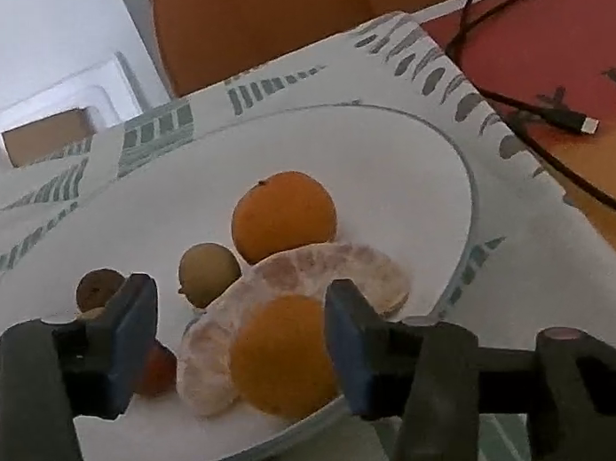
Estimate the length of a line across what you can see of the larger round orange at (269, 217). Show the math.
Actual size ≈ 4.2 cm
Edge pixels: (232, 229), (332, 199)
Size in the image = √((332 − 232)² + (229 − 199)²) = 104 px
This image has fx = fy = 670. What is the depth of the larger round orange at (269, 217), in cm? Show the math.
Depth = focal length × actual size ÷ size in the image = 670 × 4.2 ÷ 104 = 27.1 cm
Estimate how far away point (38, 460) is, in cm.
6.0
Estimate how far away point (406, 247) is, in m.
0.228
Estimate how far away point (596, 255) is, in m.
0.191
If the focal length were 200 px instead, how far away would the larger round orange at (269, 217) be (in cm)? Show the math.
Depth = focal length × actual size ÷ size in the image = 200 × 4.2 ÷ 104 = 8.1 cm
